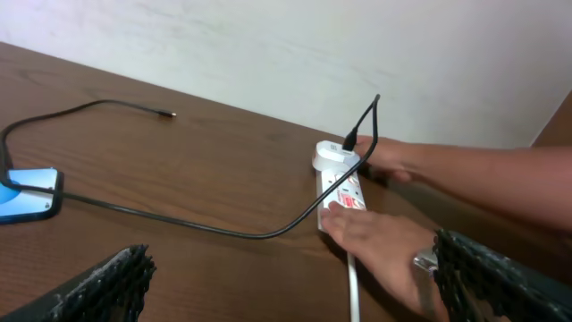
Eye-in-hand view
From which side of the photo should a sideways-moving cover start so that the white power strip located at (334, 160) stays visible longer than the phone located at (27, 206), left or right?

left

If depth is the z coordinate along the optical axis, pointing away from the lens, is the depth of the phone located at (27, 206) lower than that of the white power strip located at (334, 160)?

yes

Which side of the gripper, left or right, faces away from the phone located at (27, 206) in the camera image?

right

